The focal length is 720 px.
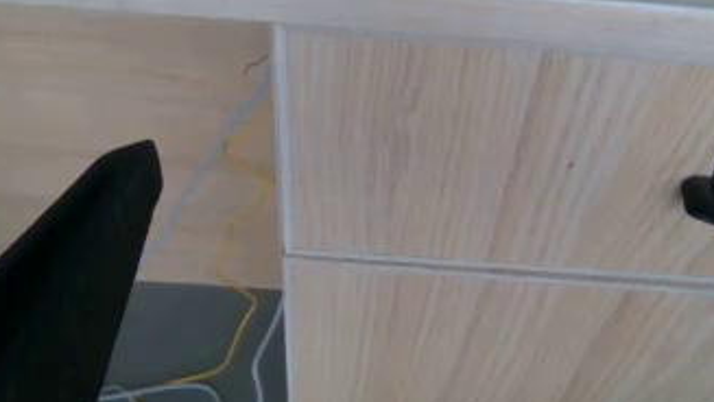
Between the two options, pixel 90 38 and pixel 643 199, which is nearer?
pixel 643 199

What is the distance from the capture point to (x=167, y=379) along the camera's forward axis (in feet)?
3.545

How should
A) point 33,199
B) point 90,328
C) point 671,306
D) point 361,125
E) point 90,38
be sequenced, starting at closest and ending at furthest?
point 90,328, point 361,125, point 671,306, point 90,38, point 33,199

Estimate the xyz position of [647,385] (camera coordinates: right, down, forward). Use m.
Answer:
(0.172, 0.109, 0.419)

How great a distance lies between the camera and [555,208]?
0.311m

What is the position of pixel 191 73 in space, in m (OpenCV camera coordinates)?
(-0.190, -0.147, 0.829)

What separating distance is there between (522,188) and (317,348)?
0.165 metres

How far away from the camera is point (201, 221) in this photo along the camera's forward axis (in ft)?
3.398

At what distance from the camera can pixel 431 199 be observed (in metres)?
0.312

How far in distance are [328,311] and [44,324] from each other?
0.964ft

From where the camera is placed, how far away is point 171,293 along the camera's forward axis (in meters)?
1.151

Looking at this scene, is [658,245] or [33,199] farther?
[33,199]

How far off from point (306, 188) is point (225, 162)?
64.7 centimetres

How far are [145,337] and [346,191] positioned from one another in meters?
0.889

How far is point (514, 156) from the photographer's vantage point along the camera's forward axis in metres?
0.291

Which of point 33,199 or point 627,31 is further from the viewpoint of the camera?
point 33,199

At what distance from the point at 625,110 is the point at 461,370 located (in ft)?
0.669

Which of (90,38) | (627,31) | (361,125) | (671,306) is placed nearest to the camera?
(627,31)

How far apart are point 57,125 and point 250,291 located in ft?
1.325

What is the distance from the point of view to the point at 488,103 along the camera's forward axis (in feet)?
0.894

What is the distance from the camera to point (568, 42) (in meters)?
0.246

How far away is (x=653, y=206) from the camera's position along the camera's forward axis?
1.000 feet

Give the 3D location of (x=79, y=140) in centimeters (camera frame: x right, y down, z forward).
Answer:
(-35.2, -7.7, 92.6)
